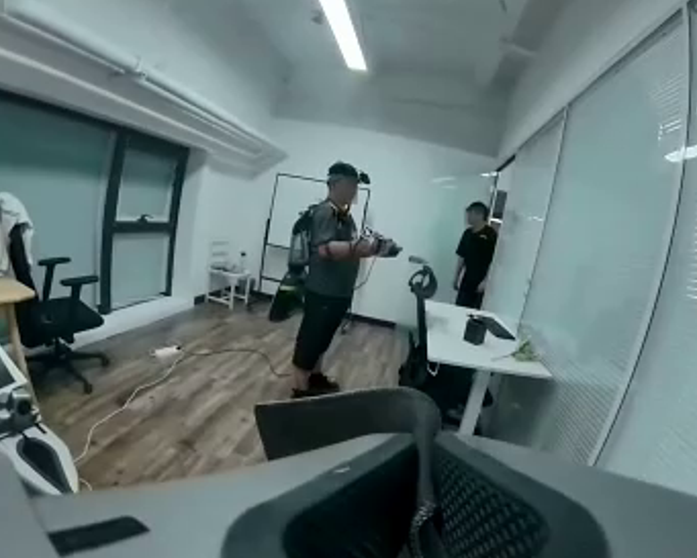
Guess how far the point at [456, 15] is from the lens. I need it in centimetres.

The depth is 249.4 centimetres.

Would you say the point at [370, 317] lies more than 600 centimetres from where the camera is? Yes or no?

No.

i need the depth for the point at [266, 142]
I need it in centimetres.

Estimated at 381.5 centimetres.

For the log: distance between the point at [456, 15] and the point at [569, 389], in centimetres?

Estimated: 354.4 centimetres.

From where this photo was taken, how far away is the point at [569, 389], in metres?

It's about 1.084 metres away.

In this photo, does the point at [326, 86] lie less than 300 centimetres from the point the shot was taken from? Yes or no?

No.

